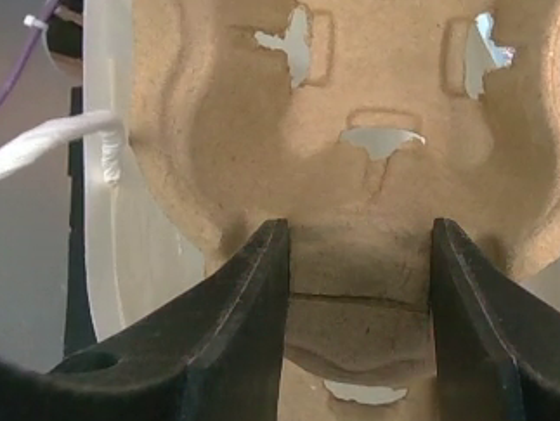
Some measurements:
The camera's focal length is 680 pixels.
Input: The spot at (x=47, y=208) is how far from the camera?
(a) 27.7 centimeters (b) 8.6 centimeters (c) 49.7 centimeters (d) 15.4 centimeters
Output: (c)
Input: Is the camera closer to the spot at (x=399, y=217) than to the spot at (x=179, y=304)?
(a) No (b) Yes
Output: (a)
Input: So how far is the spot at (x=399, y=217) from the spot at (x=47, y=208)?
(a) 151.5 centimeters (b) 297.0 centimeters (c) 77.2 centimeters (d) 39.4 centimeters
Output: (d)
